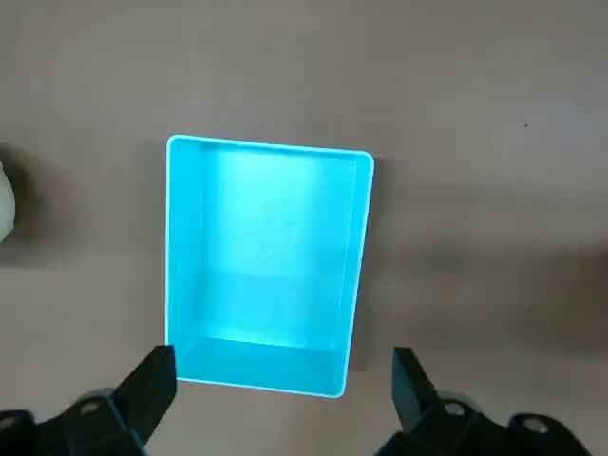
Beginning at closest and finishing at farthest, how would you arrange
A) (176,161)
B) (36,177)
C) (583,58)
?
(176,161)
(583,58)
(36,177)

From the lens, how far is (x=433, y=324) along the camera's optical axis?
1.846 feet

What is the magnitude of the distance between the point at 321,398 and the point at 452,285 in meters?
0.277

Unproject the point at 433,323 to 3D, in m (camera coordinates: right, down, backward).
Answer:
(0.196, 0.138, -0.562)

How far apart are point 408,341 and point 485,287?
0.142 m

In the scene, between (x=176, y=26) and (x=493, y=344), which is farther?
(x=493, y=344)

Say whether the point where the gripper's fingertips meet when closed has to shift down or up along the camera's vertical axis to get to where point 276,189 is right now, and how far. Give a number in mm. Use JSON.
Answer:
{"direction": "up", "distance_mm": 113}

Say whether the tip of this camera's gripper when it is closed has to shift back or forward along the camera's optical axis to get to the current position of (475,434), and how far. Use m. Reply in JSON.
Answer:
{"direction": "back", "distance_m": 0.068}

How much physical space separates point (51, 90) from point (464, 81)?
570 millimetres

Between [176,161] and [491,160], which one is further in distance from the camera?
[491,160]

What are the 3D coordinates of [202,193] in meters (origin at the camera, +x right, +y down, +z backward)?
(-0.148, -0.058, -0.531)

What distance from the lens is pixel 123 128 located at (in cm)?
52.2

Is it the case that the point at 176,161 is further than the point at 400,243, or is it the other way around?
the point at 400,243

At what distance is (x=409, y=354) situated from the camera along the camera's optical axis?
0.130m

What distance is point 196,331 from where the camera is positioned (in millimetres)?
558

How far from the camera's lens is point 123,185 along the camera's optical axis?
0.540m

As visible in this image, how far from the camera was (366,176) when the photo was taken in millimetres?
436

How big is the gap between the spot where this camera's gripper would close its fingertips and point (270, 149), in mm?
398

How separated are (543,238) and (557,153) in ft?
0.394

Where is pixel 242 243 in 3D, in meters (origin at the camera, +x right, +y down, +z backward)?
(-0.093, 0.015, -0.548)

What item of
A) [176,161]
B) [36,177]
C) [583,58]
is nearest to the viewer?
[176,161]

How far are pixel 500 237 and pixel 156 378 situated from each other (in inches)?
20.63

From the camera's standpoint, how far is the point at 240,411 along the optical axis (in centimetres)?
61.4

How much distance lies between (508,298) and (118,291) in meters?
0.599

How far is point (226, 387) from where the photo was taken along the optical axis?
0.605 metres

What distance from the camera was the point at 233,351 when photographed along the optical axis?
0.554 metres

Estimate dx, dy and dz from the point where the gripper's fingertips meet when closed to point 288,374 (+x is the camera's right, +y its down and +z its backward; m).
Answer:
(-0.016, 0.147, -0.357)
